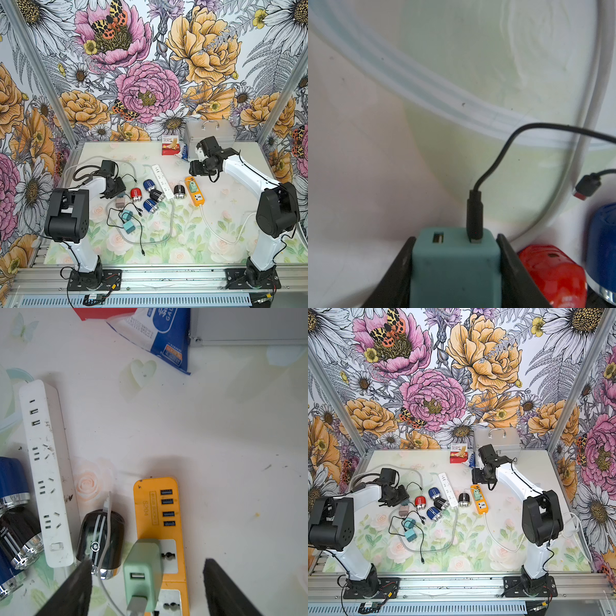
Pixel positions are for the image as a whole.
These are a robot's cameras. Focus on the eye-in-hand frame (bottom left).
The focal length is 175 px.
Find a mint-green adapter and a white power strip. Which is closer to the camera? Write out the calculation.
Mint-green adapter: pixel (143, 563), depth ≈ 14.7 cm
White power strip: pixel (46, 471), depth ≈ 22.7 cm
Comparison: 14.7 < 22.7
Closer to the camera: mint-green adapter
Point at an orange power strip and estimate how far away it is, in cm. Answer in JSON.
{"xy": [154, 509], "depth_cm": 19.4}
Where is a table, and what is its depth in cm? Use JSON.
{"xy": [254, 439], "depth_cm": 20.1}
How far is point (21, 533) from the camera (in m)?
0.230
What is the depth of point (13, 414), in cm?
26.8
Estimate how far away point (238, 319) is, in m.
0.172
